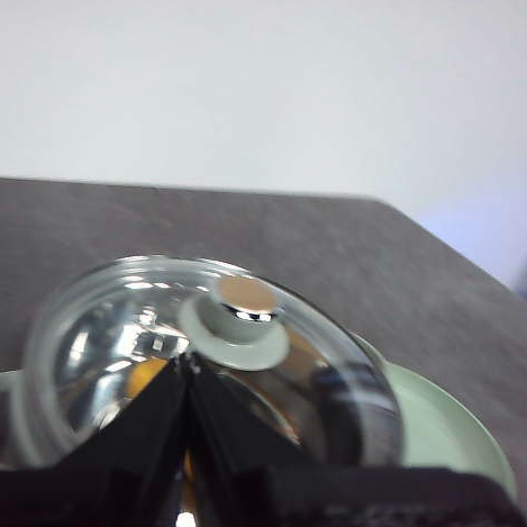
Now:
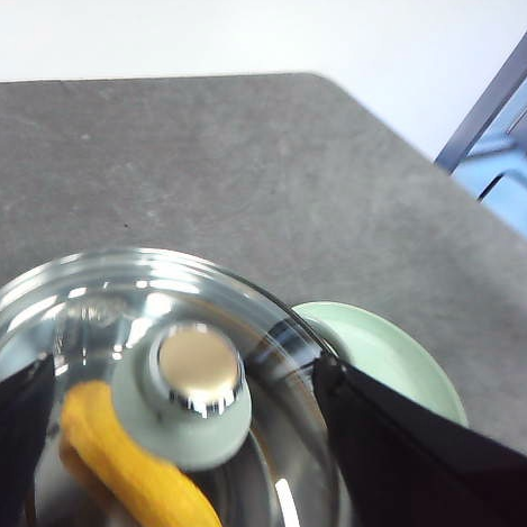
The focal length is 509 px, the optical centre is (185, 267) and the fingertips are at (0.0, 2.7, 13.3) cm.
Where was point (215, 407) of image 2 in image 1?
[256, 316]
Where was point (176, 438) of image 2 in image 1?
[225, 347]
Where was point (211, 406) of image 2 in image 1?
[253, 315]
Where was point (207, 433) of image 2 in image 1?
[247, 349]
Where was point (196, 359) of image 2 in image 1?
[244, 292]
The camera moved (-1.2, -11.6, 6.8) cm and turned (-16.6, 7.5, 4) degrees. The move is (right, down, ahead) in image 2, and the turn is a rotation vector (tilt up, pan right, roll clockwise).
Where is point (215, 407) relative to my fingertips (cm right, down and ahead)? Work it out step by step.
In image 1: (256, 316)
Lens distortion: small
With the camera's turn undone = (256, 316) rotated by (16.6, -7.5, -4) degrees = (187, 164)
Shift in y = 164 - 407 = -243 px
Pixels from centre = 164 - 267 = -103 px
Depth = (focal length * move down - pixels from centre * move ahead) / shift = (509 * (-11.6) - (-103) * 6.8) / (-243) = (-5904.4 - (-700.4)) / (-243) = -5204 / (-243) = 21.4 cm
Right of the camera = (x - centre x) * depth / focal length = (215 - 185) * 21.4 / 509 = 1.3 cm
Down from the camera = (y - centre y) * depth / focal length = (407 - 267) * 21.4 / 509 = 5.9 cm
From the fingertips = (right, down, depth) - fingertips = (1.3, 5.9, 21.4) - (0.0, 2.7, 13.3) = (1.3, 3.2, 8.1) cm
Would the fingertips close on that exact spot? no
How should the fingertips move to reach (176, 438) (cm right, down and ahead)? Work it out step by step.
In image 1: (225, 347)
Lens distortion: small
With the camera's turn undone = (225, 347) rotated by (16.6, -7.5, -4) degrees = (158, 198)
Shift in y = 198 - 438 = -240 px
Pixels from centre = 198 - 267 = -69 px
Depth = (focal length * move down - pixels from centre * move ahead) / shift = (509 * (-11.6) - (-69) * 6.8) / (-240) = (-5904.4 - (-469.2)) / (-240) = -5435.2 / (-240) = 22.6 cm
Right of the camera = (x - centre x) * depth / focal length = (176 - 185) * 22.6 / 509 = -0.4 cm
Down from the camera = (y - centre y) * depth / focal length = (438 - 267) * 22.6 / 509 = 7.6 cm
From the fingertips = (right, down, depth) - fingertips = (-0.4, 7.6, 22.6) - (0.0, 2.7, 13.3) = (-0.4, 4.9, 9.3) cm
Would the fingertips close on that exact spot? no
